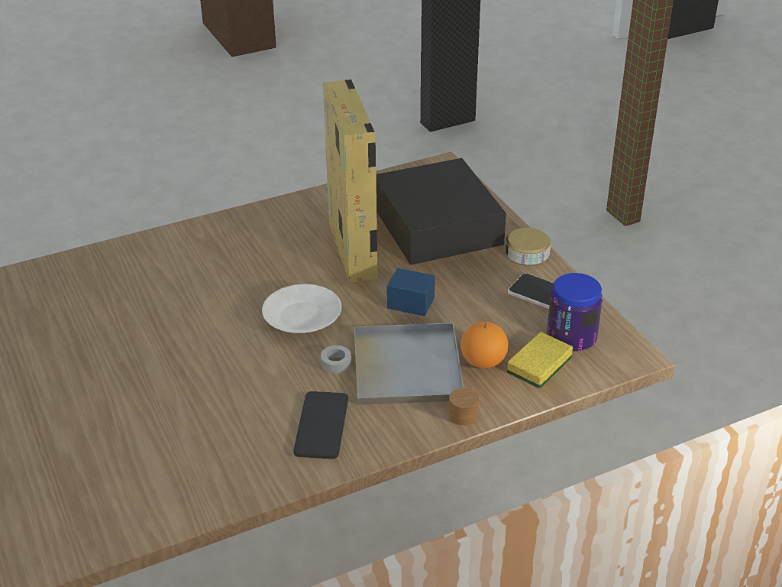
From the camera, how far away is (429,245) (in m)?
2.17

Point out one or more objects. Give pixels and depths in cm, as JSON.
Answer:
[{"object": "box", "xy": [351, 179], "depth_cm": 200.9}, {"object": "phone", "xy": [321, 425], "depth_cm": 182.8}]

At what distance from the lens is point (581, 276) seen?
77.48 inches

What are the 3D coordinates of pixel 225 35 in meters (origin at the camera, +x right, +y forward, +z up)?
(-0.685, 4.772, 1.067)

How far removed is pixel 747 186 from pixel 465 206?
206.6 cm

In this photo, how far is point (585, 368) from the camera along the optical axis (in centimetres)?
194.6

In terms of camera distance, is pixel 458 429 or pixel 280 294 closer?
pixel 458 429

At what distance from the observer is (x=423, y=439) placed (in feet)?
5.95

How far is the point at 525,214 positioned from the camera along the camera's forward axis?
3830 millimetres

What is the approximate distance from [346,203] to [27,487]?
2.350 ft

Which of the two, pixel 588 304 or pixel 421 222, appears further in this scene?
pixel 421 222

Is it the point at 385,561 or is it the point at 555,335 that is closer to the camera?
the point at 385,561

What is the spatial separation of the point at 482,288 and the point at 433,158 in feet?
1.56

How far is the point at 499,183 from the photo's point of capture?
13.082 feet

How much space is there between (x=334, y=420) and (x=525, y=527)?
48.1 centimetres

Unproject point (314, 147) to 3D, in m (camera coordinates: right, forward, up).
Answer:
(-0.279, 4.191, 0.532)

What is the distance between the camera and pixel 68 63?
4.75 m

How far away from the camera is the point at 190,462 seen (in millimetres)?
1776
